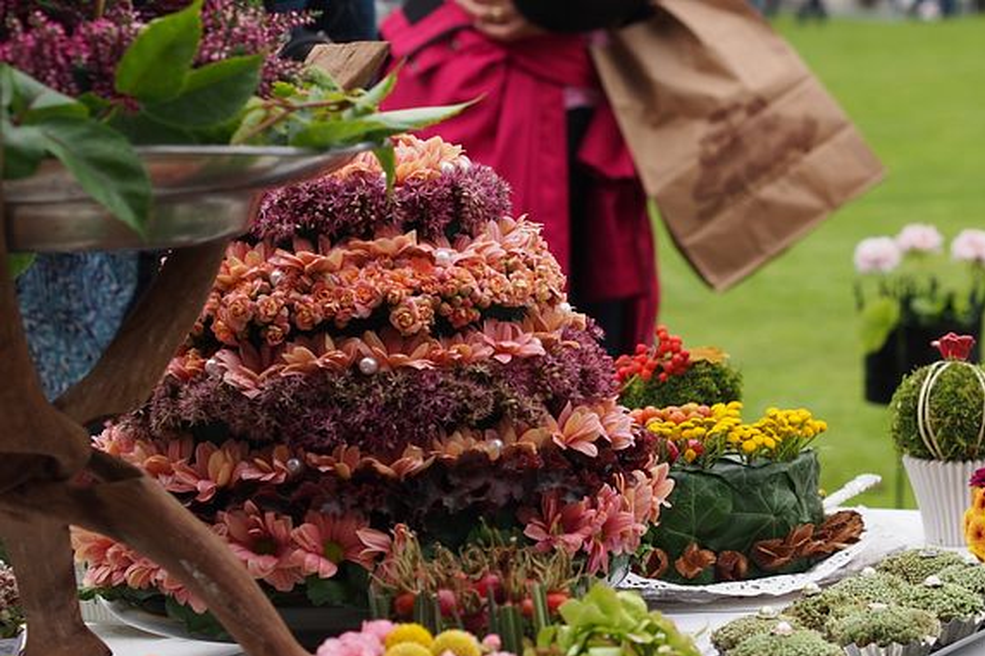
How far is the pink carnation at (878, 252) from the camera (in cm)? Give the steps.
Edges: (852, 256), (903, 256)
Real size ≈ 6.4 cm
Size in pixels = 903 - 852 = 51 px
Focal length ≈ 3040 px
Distance from the camera = focal length × real size / size in pixels = 3040 × 6.4 / 51 = 381.5 cm
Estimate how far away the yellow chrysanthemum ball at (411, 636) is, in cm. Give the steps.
Edges: (384, 639), (433, 637)
Real size ≈ 3.0 cm
Size in pixels = √((433 - 384)² + (639 - 637)²) = 49 px
Distance from the camera = focal length × real size / size in pixels = 3040 × 3.0 / 49 = 186.1 cm
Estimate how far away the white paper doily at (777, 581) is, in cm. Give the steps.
Edges: (624, 588), (882, 479)
Real size ≈ 21.6 cm
Size in pixels = √((882 - 624)² + (588 - 479)²) = 280 px
Distance from the camera = focal length × real size / size in pixels = 3040 × 21.6 / 280 = 234.5 cm
